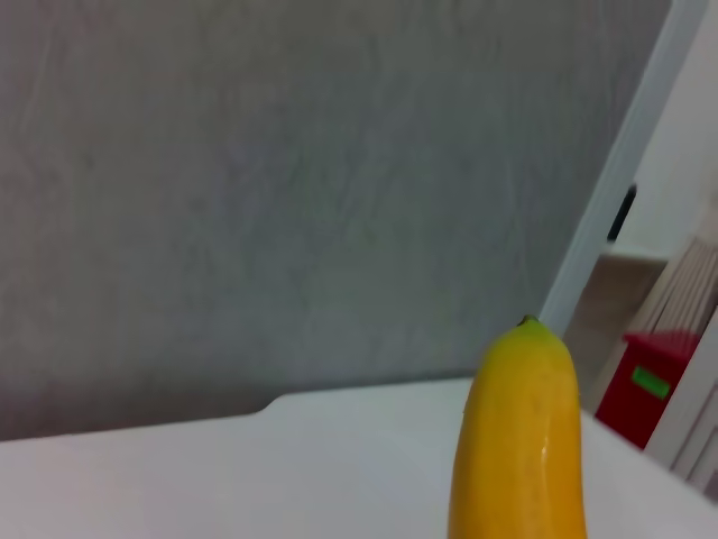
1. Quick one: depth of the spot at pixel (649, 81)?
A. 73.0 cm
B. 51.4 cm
A
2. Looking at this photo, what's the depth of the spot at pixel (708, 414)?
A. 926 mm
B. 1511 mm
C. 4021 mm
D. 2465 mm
B
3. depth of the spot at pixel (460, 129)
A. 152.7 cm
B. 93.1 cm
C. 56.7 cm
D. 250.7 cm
C
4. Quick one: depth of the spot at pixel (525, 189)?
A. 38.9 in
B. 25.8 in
B
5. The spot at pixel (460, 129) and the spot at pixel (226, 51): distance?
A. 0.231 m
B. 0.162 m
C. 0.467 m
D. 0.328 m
A
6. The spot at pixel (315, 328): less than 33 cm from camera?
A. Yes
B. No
B
